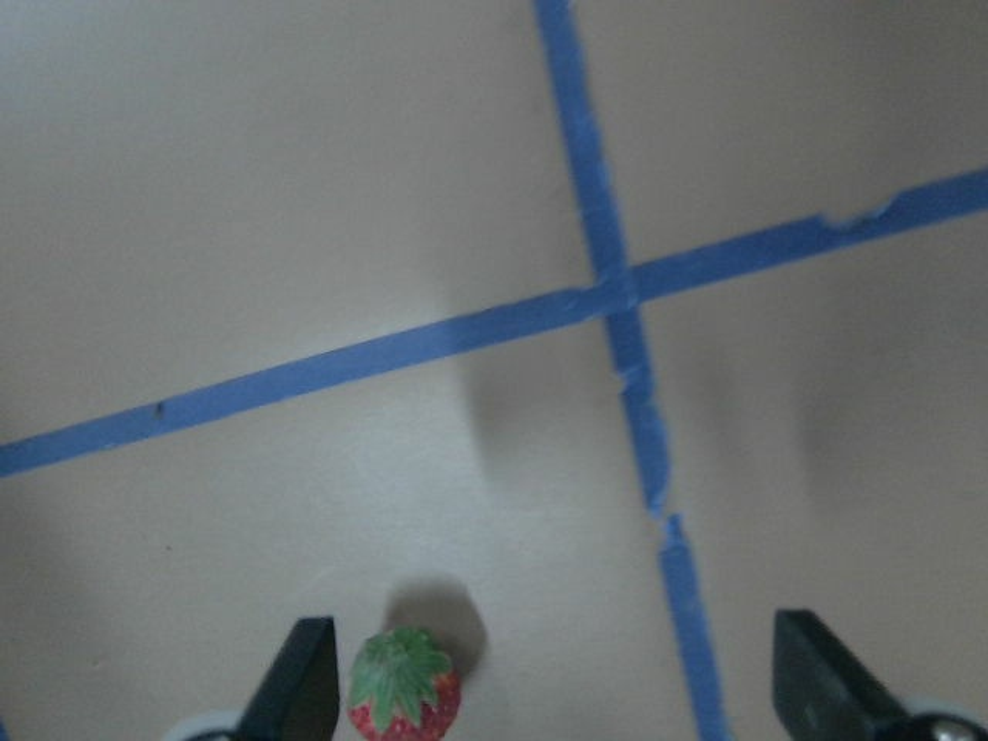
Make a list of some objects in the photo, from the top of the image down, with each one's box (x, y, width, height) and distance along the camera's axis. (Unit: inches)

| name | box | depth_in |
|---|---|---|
| blue tape | [536, 0, 132, 519] | 7.4 |
| blue tape | [634, 170, 354, 131] | 6.9 |
| blue tape | [0, 287, 619, 190] | 7.6 |
| blue tape | [659, 514, 73, 227] | 8.0 |
| red strawberry | [347, 627, 113, 114] | 7.8 |

